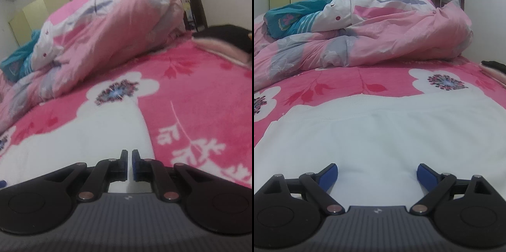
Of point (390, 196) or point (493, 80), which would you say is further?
point (493, 80)

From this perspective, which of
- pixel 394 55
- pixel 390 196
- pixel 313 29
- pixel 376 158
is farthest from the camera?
pixel 313 29

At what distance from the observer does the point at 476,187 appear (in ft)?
0.25

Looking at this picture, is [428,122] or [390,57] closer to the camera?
[428,122]

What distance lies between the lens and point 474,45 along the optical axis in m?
1.42

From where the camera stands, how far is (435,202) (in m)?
0.06

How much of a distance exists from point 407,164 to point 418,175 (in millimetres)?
23

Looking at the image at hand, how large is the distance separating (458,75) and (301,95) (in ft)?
1.78

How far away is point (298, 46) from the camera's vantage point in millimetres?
473

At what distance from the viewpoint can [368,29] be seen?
1.743 feet

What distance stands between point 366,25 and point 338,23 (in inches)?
5.36

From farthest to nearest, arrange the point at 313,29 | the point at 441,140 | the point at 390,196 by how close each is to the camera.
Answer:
the point at 313,29
the point at 441,140
the point at 390,196

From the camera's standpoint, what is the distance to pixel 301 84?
39.8 centimetres

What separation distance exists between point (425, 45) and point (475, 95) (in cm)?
27.9

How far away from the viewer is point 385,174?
0.502 ft

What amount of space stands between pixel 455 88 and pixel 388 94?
213 millimetres

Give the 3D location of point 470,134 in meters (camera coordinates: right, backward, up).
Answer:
(0.146, -0.202, -0.012)

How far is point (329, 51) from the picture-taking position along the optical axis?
1.632 ft

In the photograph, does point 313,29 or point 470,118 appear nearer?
point 470,118

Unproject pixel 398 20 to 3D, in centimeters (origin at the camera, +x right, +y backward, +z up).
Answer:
(7.8, -49.5, 45.2)

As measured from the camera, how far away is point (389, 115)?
0.764 ft

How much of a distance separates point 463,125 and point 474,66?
0.70 m

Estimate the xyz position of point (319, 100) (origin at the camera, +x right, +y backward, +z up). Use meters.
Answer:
(-0.140, -0.314, 0.061)
